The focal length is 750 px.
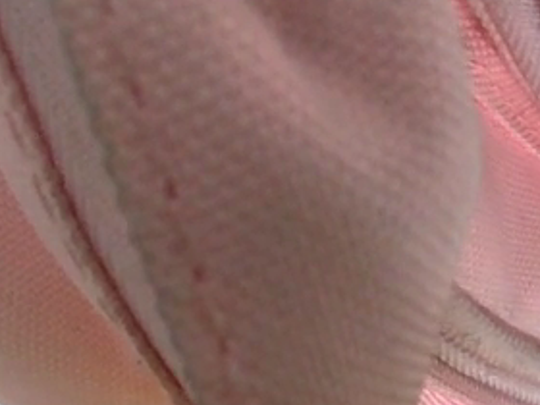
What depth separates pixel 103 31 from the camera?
0.159ft

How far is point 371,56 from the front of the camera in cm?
5.6

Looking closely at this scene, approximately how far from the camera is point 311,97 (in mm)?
55

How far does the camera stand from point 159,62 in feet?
0.162

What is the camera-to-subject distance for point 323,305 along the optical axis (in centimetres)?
5.5

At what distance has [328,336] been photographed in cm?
5.5

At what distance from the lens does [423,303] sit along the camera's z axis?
0.190ft

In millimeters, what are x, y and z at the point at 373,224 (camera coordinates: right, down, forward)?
(8, 2, 55)

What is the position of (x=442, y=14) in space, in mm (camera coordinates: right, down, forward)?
(13, -14, 57)

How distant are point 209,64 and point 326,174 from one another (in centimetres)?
1.1

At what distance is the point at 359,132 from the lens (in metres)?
0.056

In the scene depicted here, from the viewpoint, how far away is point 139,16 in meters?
0.049

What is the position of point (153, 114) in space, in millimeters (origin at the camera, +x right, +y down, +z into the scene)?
(-8, -6, 50)
